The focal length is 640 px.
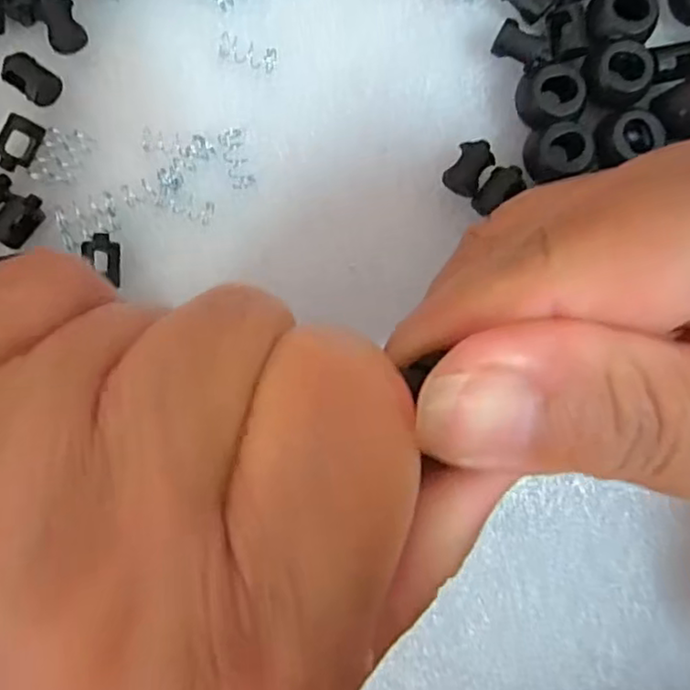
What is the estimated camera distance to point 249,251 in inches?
6.83

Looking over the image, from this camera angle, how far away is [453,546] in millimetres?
102

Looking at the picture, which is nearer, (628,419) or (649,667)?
(628,419)

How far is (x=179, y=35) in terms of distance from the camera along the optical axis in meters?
0.170

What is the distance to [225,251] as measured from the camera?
0.173 m

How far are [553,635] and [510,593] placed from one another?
16 mm

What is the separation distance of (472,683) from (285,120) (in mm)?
161

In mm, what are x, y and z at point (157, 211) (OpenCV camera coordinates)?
(-51, -37, 171)

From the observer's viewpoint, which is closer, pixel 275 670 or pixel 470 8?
pixel 275 670

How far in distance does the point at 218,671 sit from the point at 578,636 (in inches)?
5.49

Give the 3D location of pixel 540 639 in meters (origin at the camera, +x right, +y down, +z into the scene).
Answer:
(0.053, 0.079, 0.180)

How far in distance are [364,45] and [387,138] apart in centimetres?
2.7

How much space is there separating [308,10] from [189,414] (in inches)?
5.44

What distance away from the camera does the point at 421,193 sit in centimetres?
17.5

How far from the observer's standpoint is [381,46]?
17.4cm

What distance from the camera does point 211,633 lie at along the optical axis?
0.072 meters

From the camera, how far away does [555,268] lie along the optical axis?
95mm

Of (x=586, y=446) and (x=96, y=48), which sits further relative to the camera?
(x=96, y=48)

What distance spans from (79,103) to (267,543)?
14.7cm

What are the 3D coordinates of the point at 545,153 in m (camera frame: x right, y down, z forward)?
(0.051, -0.050, 0.162)

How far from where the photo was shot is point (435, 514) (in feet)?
0.331
